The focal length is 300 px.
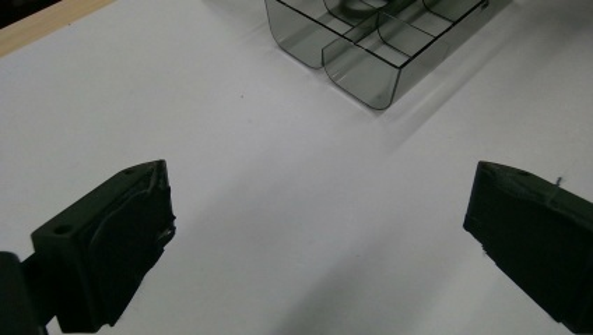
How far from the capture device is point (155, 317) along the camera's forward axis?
15.6 cm

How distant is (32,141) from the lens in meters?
0.222

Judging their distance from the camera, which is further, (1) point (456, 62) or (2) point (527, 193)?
(1) point (456, 62)

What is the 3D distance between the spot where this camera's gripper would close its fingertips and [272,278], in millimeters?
74

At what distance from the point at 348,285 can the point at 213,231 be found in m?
0.082

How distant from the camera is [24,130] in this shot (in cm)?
22.8

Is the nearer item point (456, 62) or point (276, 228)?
point (276, 228)

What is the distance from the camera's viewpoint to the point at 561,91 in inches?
8.26

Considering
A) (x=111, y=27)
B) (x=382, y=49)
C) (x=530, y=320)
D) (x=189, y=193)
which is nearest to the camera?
(x=530, y=320)

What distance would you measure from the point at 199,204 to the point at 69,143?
0.386ft

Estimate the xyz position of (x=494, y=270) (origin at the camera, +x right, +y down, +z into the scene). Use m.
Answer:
(0.102, 0.053, 0.155)

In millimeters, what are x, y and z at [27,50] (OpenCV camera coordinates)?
(-248, -108, 277)

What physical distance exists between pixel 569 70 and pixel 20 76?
43.9 centimetres

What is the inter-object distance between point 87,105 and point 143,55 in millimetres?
64

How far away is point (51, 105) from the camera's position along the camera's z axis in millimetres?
240

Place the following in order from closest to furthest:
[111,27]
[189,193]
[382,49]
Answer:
[189,193], [382,49], [111,27]

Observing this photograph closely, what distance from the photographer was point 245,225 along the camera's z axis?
0.583 ft

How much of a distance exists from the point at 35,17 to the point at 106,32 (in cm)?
13.9

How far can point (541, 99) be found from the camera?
20.7 cm

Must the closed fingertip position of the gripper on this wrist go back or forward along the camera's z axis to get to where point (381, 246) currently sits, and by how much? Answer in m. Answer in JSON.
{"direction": "forward", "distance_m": 0.052}

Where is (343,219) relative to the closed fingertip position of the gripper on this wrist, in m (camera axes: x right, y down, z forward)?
(0.017, 0.023, 0.061)

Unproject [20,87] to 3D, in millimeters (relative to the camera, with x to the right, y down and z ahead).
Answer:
(-233, -68, 253)

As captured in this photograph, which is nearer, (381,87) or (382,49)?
(381,87)

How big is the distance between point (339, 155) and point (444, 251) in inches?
3.22

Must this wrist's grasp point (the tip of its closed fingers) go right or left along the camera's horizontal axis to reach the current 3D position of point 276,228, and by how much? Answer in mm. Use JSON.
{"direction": "left", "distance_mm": 22}

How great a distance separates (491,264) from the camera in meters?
0.156

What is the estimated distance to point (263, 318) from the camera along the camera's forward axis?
15.2 centimetres
